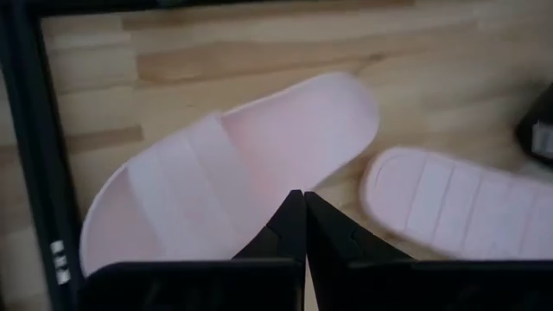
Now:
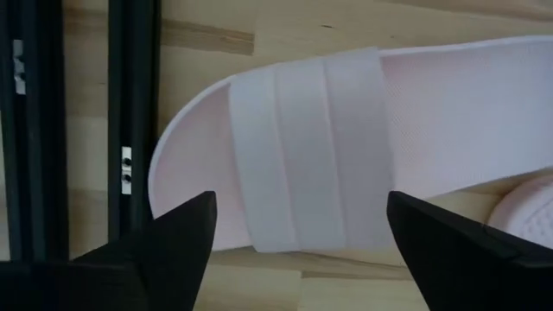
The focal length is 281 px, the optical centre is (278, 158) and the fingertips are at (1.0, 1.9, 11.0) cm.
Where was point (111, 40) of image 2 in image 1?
[25, 166]
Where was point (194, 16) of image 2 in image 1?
[91, 127]
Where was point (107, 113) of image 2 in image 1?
[32, 220]
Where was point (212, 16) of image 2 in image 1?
[104, 123]
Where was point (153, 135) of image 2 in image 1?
[77, 222]
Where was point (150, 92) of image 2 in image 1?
[67, 191]
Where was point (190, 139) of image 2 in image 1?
[110, 215]
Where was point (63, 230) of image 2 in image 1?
out of view
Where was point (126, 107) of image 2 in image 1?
[48, 209]
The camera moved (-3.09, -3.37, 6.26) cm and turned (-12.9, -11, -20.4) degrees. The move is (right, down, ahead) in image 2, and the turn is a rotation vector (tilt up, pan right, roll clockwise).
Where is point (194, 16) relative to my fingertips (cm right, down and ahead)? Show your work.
Match in image 1: (91, 127)
Lens distortion: small, but the parallax is too slight for a reliable depth
Depth by eye ≈ 17.0 cm
Right of the camera = (x - centre x) × depth / focal length = (194 - 278) × 17.0 / 281 = -5.1 cm
Down from the camera = (y - centre y) × depth / focal length = (16 - 158) × 17.0 / 281 = -8.6 cm
Offset = (right, down, depth) - fingertips = (-5.1, -8.6, 17.0) - (1.0, 1.9, 11.0) = (-6.1, -10.5, 6.0) cm
Would the fingertips close on that exact spot? no
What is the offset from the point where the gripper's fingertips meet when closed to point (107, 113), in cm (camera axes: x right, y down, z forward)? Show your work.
Match in image 1: (32, 220)
Lens distortion: small
Without the rotation = (32, 220) rotated by (12.9, 11, 20.4) degrees = (117, 84)
Disparity in y = 84 - 113 = -29 px
Pixels from centre = 84 - 158 = -74 px
Depth = (focal length × move down - pixels from centre × move ahead) / disparity = (281 × (-3.37) - (-74) × 6.26) / (-29) = (-946.97 - (-463.24)) / (-29) = -483.73 / (-29) = 16.7 cm
Right of the camera = (x - centre x) × depth / focal length = (107 - 278) × 16.7 / 281 = -10.2 cm
Down from the camera = (y - centre y) × depth / focal length = (113 - 158) × 16.7 / 281 = -2.7 cm
Offset = (right, down, depth) - fingertips = (-10.2, -2.7, 16.7) - (1.0, 1.9, 11.0) = (-11.2, -4.6, 5.7) cm
Would the fingertips close on that exact spot? no
